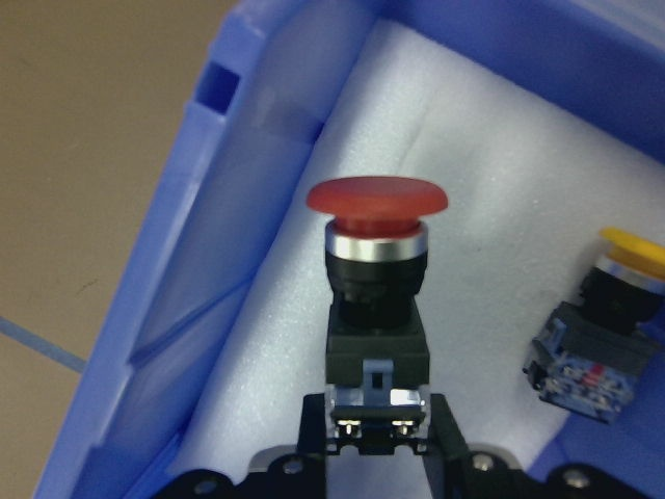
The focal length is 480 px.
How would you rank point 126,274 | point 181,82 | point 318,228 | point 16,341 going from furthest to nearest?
point 16,341, point 181,82, point 318,228, point 126,274

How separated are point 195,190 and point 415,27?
15.5 centimetres

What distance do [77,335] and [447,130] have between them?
270 millimetres

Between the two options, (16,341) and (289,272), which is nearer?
(289,272)

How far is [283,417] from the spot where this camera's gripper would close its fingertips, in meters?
0.14

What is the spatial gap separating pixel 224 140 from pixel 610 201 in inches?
7.91

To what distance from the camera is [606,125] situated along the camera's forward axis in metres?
0.23

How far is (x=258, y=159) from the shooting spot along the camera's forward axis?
0.584 ft

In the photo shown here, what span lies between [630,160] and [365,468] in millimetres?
222

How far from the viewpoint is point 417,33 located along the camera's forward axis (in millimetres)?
241

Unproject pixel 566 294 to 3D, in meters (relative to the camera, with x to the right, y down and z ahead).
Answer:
(0.121, 0.024, 0.254)

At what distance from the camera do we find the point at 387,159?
25.3cm

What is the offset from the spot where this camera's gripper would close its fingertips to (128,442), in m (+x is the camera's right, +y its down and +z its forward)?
(-0.098, 0.021, 0.036)

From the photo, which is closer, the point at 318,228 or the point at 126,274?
the point at 126,274

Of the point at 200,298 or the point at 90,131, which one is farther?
the point at 90,131

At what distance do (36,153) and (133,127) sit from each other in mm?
68

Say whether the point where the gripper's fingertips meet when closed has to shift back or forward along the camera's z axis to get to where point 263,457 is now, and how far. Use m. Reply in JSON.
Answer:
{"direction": "back", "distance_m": 0.037}

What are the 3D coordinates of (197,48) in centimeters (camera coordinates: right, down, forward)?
(-8.2, -11.8, 28.3)

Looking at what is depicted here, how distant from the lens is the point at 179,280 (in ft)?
0.54

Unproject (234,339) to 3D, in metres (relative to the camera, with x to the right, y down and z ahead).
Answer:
(-0.059, 0.052, 0.278)

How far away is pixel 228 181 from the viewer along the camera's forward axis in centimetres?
16.0

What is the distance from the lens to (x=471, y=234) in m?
0.26

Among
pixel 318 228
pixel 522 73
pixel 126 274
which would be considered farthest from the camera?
pixel 318 228

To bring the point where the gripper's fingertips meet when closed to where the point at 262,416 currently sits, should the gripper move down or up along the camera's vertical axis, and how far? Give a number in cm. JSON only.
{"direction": "down", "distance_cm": 4.0}

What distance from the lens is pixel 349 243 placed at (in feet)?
0.45

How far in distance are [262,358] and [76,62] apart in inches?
8.32

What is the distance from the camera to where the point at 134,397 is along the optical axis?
0.17 metres
